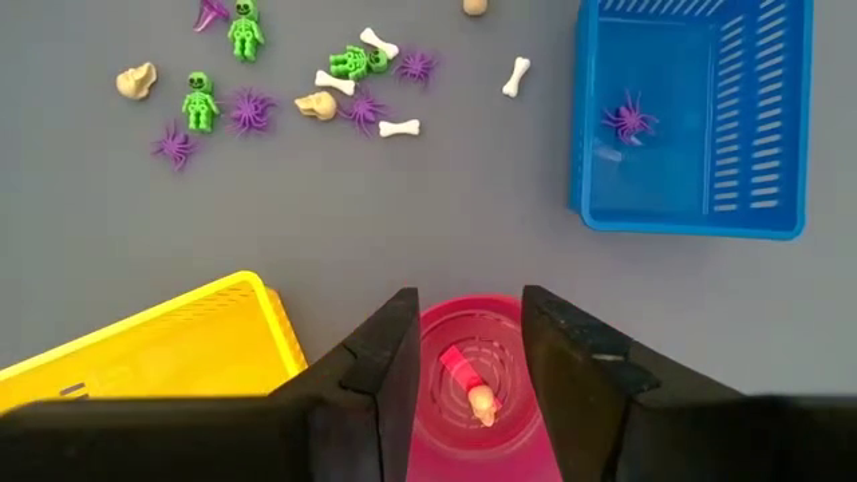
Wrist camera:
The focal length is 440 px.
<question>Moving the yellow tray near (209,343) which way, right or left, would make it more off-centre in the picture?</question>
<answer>Left</answer>
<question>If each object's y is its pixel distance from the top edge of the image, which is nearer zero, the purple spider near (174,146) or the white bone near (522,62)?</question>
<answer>The white bone</answer>
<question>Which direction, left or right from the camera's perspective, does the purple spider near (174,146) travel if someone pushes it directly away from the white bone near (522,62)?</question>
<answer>Left</answer>
